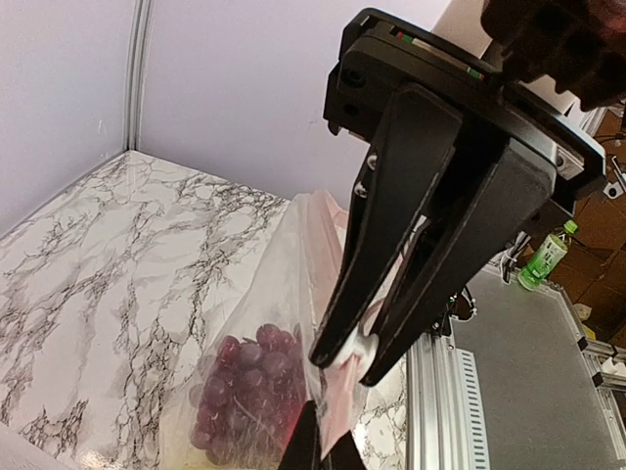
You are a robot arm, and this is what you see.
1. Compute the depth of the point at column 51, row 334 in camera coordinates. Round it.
0.32 m.
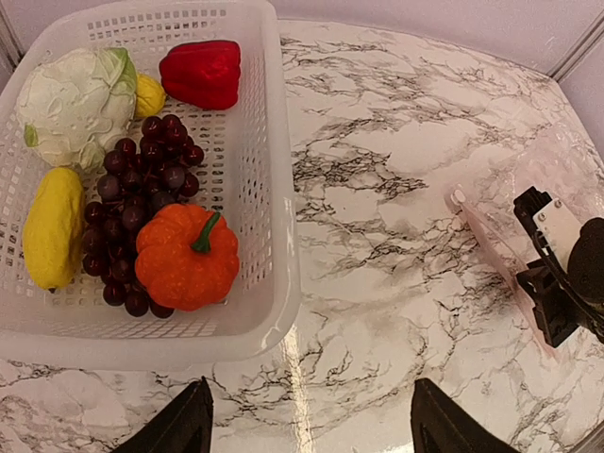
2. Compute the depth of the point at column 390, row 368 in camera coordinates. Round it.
0.27 m.
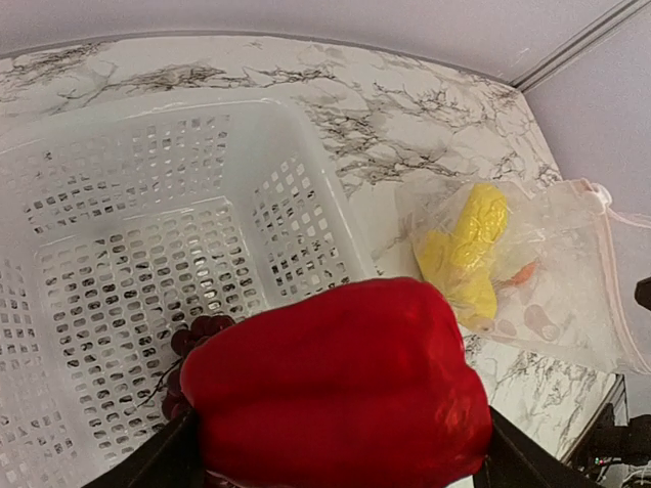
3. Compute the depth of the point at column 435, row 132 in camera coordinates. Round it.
0.46 m.
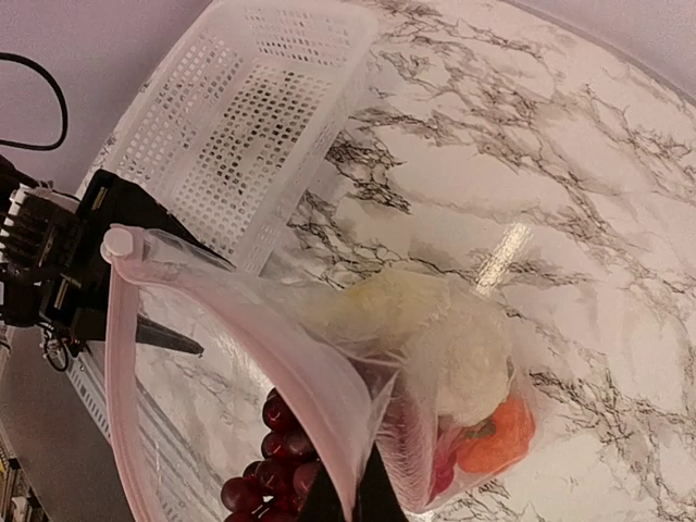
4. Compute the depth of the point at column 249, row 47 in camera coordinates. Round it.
0.46 m.
